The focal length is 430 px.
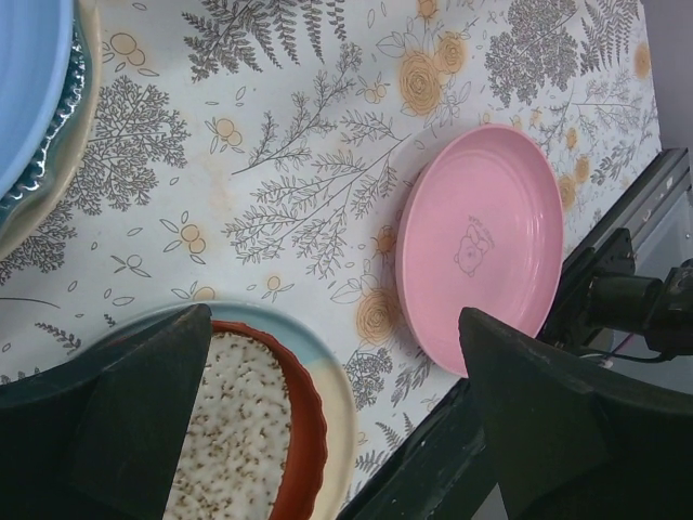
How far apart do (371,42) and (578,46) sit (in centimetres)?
26.6

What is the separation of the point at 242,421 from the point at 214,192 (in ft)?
0.427

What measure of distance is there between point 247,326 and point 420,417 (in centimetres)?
19.2

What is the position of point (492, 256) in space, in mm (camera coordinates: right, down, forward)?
(134, -7, 368)

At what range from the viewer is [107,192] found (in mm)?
205

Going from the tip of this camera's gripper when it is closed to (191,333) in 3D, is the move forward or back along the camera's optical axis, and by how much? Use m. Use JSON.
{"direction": "back", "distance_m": 0.019}

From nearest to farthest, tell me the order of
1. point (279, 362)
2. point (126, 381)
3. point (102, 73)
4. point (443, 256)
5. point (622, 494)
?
1. point (622, 494)
2. point (126, 381)
3. point (102, 73)
4. point (279, 362)
5. point (443, 256)

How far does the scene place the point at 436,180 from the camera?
1.060 ft

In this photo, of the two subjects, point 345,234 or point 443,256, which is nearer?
point 345,234

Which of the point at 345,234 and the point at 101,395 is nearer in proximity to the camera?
the point at 101,395

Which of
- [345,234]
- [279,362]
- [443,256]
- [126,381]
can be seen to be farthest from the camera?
[443,256]

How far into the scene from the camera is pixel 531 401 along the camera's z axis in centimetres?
9.4

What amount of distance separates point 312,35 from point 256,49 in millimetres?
40

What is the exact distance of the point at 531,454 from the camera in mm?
94

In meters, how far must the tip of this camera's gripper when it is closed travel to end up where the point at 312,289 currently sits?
0.128

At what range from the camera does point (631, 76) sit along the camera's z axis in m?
0.483

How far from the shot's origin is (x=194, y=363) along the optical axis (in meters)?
0.133

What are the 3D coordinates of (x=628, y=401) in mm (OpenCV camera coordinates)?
(46, 22, 67)

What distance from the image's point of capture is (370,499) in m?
0.332

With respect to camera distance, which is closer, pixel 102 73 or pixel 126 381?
pixel 126 381

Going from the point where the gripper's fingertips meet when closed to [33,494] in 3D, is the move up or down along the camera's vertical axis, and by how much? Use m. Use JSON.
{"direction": "down", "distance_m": 0.019}

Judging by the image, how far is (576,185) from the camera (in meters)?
0.442

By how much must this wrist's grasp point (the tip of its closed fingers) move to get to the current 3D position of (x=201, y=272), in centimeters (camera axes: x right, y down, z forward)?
(-7.4, -1.3, 8.6)

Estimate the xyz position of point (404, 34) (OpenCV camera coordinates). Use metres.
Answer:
(0.046, -0.161, 0.295)

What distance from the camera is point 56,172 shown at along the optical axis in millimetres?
144

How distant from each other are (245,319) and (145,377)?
135 mm

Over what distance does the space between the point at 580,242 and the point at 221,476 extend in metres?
0.423
